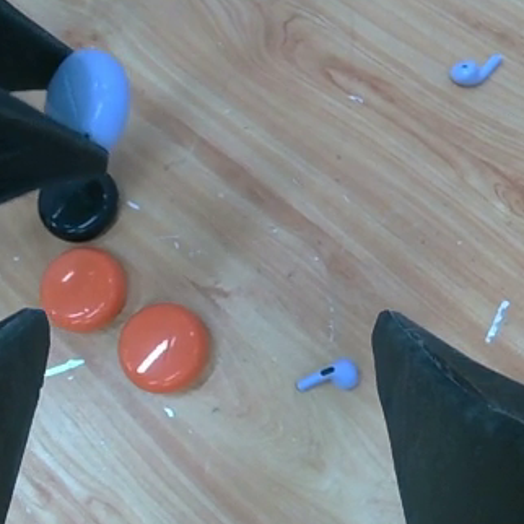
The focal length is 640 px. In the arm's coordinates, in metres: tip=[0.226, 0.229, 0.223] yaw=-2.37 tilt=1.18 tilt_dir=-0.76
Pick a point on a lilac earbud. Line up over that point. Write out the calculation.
Lilac earbud: pixel (466, 74)
Going straight down, the gripper lands at: (262, 398)
Gap right in the picture ≈ 0.127 m
Gap up in the picture ≈ 0.189 m
Picture right, in the arm's axes = (cos(yaw), sin(yaw)) = (cos(-2.37), sin(-2.37)) = (-0.717, -0.697)
Picture up, in the arm's axes = (-sin(yaw), cos(yaw)) = (0.697, -0.717)
Move = gap right × picture right + gap up × picture up = 0.127 × (-0.717, -0.697) + 0.189 × (0.697, -0.717) = (0.041, -0.224) m
New position = tip + move = (0.226, 0.229) + (0.041, -0.224) = (0.267, 0.005) m
Length of the move = √(0.041² + (-0.224)²) = 0.228 m
Lined up before the move (within 0.02 m)? 0.228 ≥ 0.02, so no
